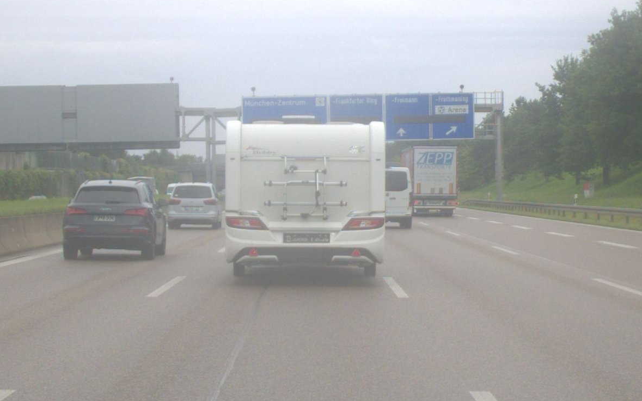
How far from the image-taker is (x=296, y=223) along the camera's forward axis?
27.1 m

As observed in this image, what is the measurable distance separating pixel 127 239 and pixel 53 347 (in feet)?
60.9

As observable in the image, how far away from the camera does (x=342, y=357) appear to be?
1686cm

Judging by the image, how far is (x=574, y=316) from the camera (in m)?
22.3

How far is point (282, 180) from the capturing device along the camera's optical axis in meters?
27.2

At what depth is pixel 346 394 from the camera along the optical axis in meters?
13.8

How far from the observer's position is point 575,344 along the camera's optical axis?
60.6 feet

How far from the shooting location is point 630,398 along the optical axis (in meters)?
13.7

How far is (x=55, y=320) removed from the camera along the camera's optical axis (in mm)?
21172

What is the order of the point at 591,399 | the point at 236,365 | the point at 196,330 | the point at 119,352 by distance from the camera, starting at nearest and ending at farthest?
the point at 591,399 < the point at 236,365 < the point at 119,352 < the point at 196,330

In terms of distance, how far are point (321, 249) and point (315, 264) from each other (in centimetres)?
59

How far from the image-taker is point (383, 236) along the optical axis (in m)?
27.1

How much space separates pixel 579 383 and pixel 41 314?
30.5 ft

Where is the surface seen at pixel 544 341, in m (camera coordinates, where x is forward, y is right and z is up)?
(18.58, 2.22, -1.40)

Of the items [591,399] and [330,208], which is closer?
[591,399]

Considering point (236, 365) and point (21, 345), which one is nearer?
point (236, 365)

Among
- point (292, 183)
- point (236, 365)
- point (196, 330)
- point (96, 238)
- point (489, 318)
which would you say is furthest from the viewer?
point (96, 238)

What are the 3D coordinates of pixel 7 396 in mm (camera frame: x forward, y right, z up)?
(13484, -2264, -1411)

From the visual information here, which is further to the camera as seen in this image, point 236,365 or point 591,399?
point 236,365

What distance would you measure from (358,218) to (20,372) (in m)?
12.2

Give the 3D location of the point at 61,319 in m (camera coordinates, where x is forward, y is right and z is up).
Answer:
(21.18, -2.94, -1.34)

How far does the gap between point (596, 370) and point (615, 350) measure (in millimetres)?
1971

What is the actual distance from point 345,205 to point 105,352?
10121 millimetres
